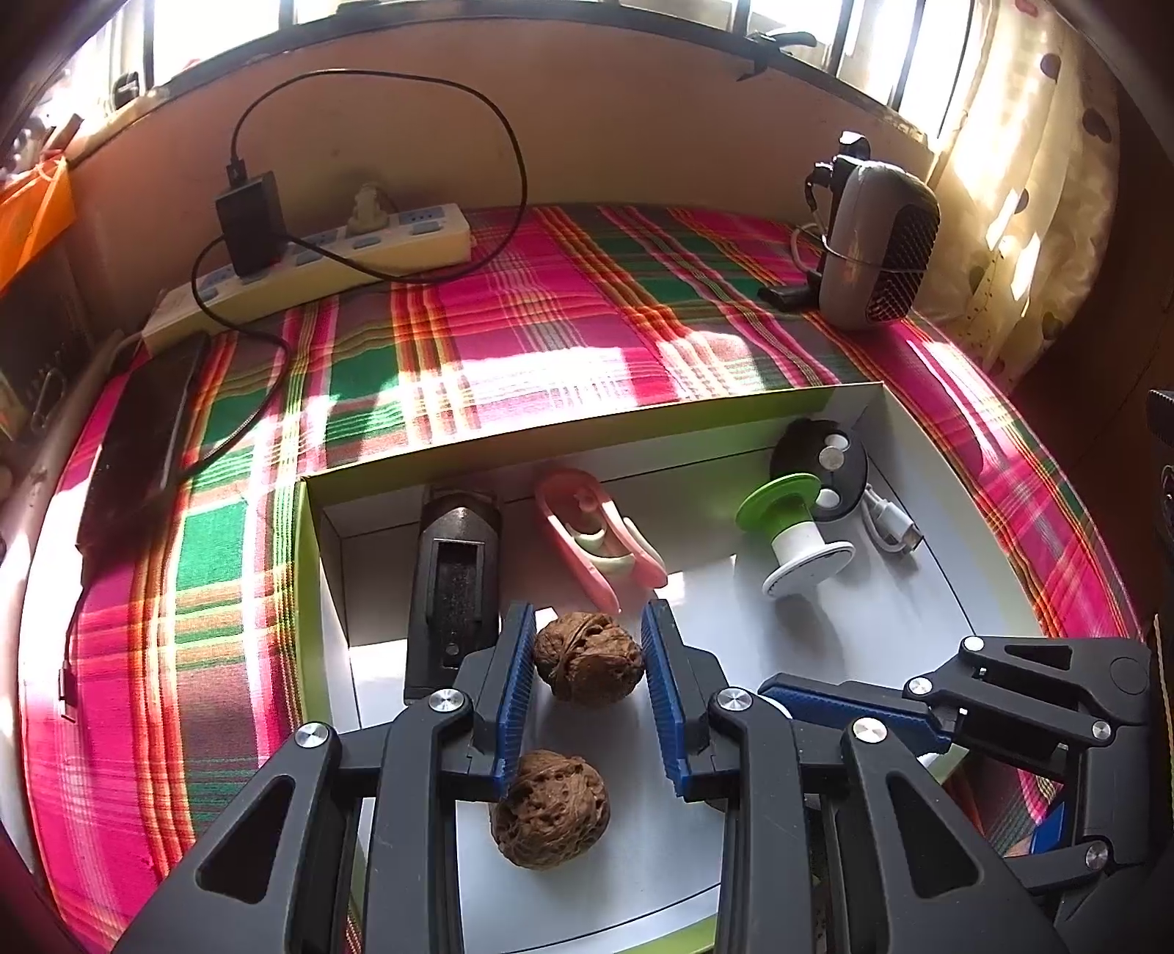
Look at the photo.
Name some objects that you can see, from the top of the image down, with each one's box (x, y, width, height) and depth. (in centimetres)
gray portable speaker: [819, 161, 121, 169], 21.0 cm
white power strip: [142, 203, 330, 151], 25.0 cm
black round disc: [770, 418, 98, 104], 15.7 cm
pink plastic clip: [535, 469, 133, 145], 14.1 cm
green and white knob: [736, 473, 119, 127], 14.2 cm
white USB cable: [861, 485, 63, 69], 15.8 cm

